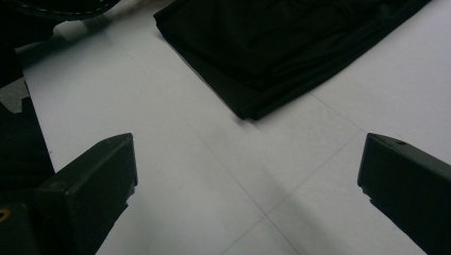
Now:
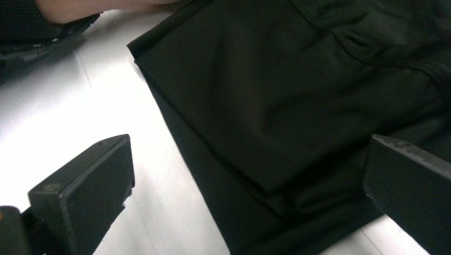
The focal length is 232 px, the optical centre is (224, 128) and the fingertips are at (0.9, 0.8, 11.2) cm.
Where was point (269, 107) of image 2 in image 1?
[251, 38]
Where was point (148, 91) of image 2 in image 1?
[169, 47]
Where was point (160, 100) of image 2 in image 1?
[181, 52]
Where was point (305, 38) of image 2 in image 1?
[269, 2]
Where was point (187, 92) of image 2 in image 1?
[199, 39]
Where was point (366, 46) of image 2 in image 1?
[306, 4]
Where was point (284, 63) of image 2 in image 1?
[257, 16]
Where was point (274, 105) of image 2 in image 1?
[254, 36]
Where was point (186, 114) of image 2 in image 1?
[200, 50]
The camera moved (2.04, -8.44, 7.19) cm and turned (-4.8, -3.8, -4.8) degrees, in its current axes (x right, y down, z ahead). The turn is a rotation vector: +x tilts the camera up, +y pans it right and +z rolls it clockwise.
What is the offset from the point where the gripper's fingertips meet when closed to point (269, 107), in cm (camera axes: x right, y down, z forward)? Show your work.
In image 1: (251, 38)
Lens distortion: small
Corrected for the turn = (251, 38) rotated by (4.8, 3.8, 4.8) degrees = (277, 17)
Shift in y = 17 − 107 = -90 px
Pixels from centre = 17 − 128 = -111 px
Depth = (focal length × move down − pixels from centre × move ahead) / shift = (232 × (-8.44) − (-111) × 7.19) / (-90) = (-1958.08 − (-798.09)) / (-90) = -1159.99 / (-90) = 12.9 cm
Right of the camera = (x − centre x) × depth / focal length = (269 − 224) × 12.9 / 232 = 2.5 cm
Down from the camera = (y − centre y) × depth / focal length = (107 − 128) × 12.9 / 232 = -1.2 cm
From the fingertips = (right, down, depth) − fingertips = (2.5, -1.2, 12.9) − (0.9, 0.8, 11.2) = (1.6, -2.0, 1.7) cm
Would closing now pinch that exact spot? no
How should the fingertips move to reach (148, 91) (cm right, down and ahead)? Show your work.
In image 1: (169, 47)
Lens distortion: small
Corrected for the turn = (169, 47) rotated by (4.8, 3.8, 4.8) degrees = (191, 22)
Shift in y = 22 − 91 = -69 px
Pixels from centre = 22 − 128 = -106 px
Depth = (focal length × move down − pixels from centre × move ahead) / shift = (232 × (-8.44) − (-106) × 7.19) / (-69) = (-1958.08 − (-762.14)) / (-69) = -1195.94 / (-69) = 17.3 cm
Right of the camera = (x − centre x) × depth / focal length = (148 − 224) × 17.3 / 232 = -5.7 cm
Down from the camera = (y − centre y) × depth / focal length = (91 − 128) × 17.3 / 232 = -2.8 cm
From the fingertips = (right, down, depth) − fingertips = (-5.7, -2.8, 17.3) − (0.9, 0.8, 11.2) = (-6.6, -3.6, 6.1) cm
Would closing now pinch that exact spot? no
